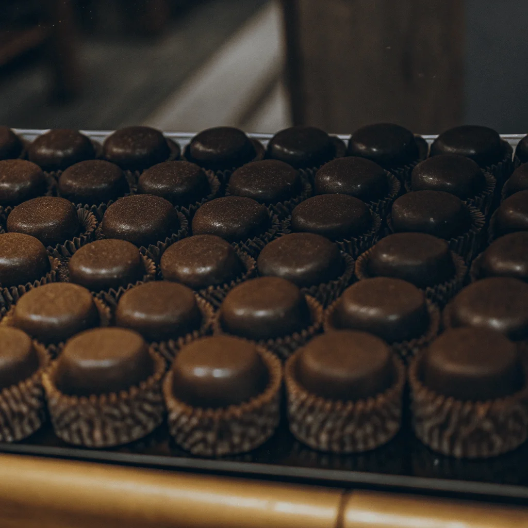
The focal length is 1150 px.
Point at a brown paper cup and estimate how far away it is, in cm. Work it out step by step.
Pixel: (106, 411)
Endpoints: (51, 419), (162, 402)
Span in the image = √((162 - 51)² + (419 - 402)²) = 112 px
True span ≈ 3.3 cm
Distance = focal length · true span / span in the image = 1150 · 3.3 / 112 = 33.9 cm
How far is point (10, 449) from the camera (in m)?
0.34
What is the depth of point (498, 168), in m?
0.44
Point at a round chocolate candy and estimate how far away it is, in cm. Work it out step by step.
Pixel: (472, 365)
Endpoints: (422, 361), (522, 369)
Span in the image = √((522 - 422)² + (369 - 361)²) = 100 px
True span ≈ 2.7 cm
Distance = focal length · true span / span in the image = 1150 · 2.7 / 100 = 31.1 cm
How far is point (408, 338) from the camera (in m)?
0.34
